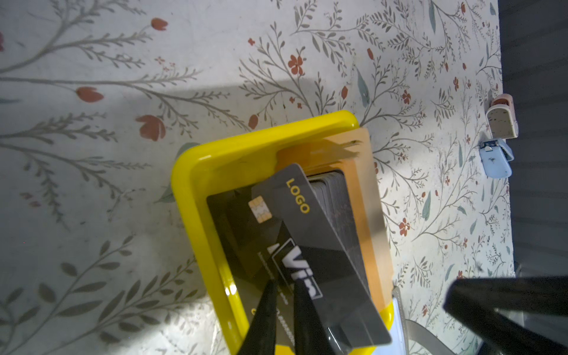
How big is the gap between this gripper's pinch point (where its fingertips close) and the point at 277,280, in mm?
6

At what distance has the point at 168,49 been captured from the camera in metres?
0.099

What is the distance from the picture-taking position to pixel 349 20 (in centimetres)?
16.4

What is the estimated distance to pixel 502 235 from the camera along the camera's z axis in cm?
37.7

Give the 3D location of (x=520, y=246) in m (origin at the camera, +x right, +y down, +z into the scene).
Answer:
(0.513, 0.139, 0.430)

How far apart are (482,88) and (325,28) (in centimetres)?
33.3

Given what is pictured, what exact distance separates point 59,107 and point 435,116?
31.8cm

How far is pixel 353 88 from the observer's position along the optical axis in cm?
16.7

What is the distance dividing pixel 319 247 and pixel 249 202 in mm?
37

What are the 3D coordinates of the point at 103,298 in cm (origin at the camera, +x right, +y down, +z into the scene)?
(-7.9, 4.9, 8.7)

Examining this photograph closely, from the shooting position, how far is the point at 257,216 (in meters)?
0.093

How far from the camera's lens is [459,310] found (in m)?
0.087

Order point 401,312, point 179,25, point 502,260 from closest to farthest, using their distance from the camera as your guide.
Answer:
point 179,25 → point 401,312 → point 502,260

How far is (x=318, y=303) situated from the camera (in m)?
0.095

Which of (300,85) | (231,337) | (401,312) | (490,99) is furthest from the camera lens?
(490,99)

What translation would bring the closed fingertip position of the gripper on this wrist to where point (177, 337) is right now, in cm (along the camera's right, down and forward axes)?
(-5.4, 2.5, 0.7)

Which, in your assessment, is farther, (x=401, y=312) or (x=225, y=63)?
(x=401, y=312)

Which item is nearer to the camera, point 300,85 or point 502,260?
point 300,85

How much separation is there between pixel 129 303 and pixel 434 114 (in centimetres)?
31.7

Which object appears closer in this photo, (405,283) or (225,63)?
(225,63)

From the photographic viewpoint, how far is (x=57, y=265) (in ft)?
0.261

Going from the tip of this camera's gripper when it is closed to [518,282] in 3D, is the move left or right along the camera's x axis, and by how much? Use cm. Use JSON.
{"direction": "right", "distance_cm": 9.6}

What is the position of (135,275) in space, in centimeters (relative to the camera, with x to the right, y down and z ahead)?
(-6.9, 4.2, 9.2)

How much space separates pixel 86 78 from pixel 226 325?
0.364 feet

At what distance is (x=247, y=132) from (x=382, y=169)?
134 mm

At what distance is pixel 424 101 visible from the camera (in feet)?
0.743

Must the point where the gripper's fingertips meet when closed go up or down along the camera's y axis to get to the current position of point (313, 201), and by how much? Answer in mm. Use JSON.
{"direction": "up", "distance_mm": 41}
